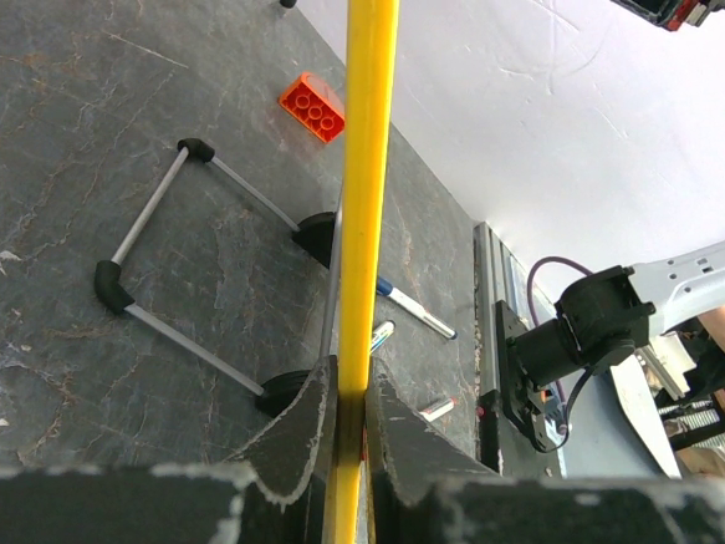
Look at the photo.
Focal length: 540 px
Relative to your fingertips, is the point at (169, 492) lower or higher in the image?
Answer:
lower
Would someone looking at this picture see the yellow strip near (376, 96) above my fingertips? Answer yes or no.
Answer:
yes
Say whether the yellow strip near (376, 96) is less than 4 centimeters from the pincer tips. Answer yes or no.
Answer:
no
